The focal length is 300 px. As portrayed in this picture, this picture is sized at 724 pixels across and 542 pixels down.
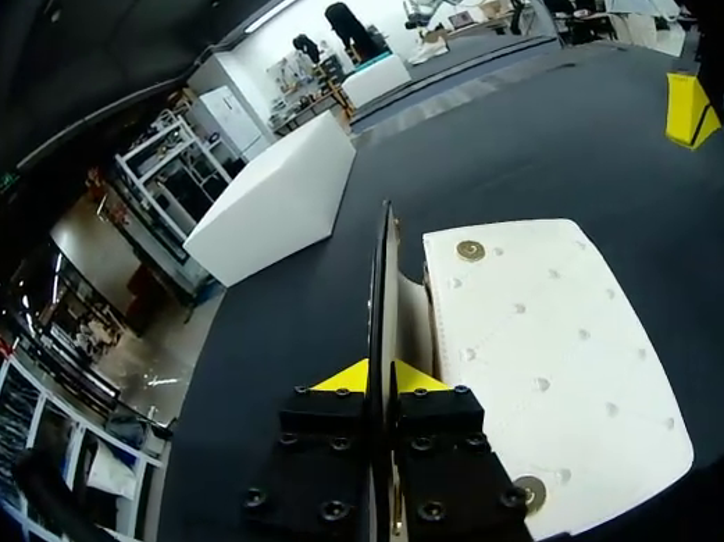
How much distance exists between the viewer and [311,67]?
4401 millimetres

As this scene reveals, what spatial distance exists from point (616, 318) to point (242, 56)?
21.232 feet

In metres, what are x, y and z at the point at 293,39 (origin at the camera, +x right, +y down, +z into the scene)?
(-1.272, -4.009, 3.874)

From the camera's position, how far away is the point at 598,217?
0.226 meters

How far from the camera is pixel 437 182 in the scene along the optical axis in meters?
0.437

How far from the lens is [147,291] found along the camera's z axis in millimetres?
3481

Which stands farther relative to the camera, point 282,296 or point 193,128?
point 193,128

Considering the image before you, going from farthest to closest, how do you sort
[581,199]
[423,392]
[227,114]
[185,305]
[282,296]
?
[227,114] → [185,305] → [282,296] → [581,199] → [423,392]

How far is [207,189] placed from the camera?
350.8 cm

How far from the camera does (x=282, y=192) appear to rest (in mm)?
460

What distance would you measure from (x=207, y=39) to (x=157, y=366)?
5362mm

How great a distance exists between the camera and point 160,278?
9.487 ft

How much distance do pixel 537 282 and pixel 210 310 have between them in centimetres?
322.8

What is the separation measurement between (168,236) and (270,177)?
2.770 metres

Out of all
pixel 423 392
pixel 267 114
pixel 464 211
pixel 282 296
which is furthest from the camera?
pixel 267 114

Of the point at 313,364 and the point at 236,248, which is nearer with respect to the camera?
the point at 313,364

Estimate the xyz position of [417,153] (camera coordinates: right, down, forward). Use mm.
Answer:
(110, -236, 553)

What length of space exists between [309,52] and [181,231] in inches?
149.06

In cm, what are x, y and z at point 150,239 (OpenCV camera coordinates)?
(-208.8, -28.0, 234.4)

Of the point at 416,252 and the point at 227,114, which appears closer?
the point at 416,252

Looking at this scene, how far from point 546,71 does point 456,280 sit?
765 mm

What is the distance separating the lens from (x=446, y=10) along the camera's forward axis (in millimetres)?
3215

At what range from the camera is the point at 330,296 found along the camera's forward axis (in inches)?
15.42
